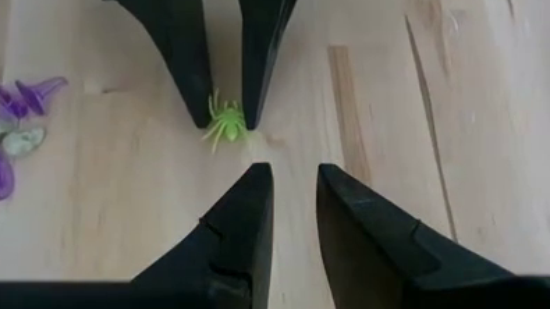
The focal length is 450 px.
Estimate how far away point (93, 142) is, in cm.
23.0
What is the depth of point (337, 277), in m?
0.09
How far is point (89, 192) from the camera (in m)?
0.22
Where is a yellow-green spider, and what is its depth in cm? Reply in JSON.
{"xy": [223, 123], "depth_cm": 22.7}
